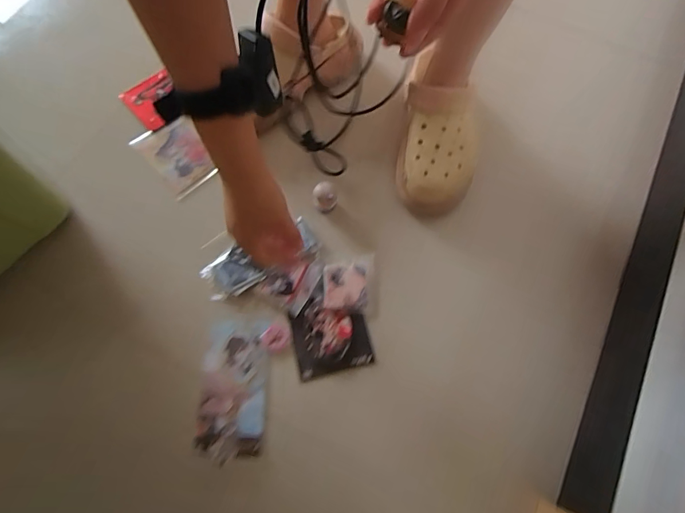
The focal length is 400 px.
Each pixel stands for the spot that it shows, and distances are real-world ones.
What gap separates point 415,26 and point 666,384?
15.65 inches

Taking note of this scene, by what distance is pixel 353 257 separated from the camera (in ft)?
1.820

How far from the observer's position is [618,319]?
0.513 meters

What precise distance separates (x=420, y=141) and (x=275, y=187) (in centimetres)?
24.9

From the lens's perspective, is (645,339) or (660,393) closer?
(660,393)

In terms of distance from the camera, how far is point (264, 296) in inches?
21.08

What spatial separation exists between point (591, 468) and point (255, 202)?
0.449m

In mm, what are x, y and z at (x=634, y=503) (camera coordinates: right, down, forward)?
(261, 221, 362)

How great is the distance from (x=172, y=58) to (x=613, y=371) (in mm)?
547

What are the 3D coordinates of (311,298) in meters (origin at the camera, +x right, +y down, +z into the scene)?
(-0.041, 0.055, 0.533)

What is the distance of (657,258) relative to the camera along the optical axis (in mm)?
488

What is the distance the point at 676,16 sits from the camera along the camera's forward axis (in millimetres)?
1018

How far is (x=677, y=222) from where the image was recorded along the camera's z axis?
0.486 metres

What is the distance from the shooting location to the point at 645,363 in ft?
1.405

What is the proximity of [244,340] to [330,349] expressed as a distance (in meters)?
0.112

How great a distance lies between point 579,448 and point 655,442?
0.117 metres

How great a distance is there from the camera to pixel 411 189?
0.555 metres

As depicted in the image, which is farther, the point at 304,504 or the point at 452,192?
the point at 304,504

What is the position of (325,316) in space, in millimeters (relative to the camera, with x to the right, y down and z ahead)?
(-22, 78, 529)

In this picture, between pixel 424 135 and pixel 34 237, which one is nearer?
pixel 424 135

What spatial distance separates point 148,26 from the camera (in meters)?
0.265

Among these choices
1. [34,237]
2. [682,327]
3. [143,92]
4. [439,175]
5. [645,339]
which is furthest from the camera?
[34,237]

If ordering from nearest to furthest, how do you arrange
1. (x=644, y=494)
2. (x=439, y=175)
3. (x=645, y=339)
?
(x=644, y=494) < (x=645, y=339) < (x=439, y=175)
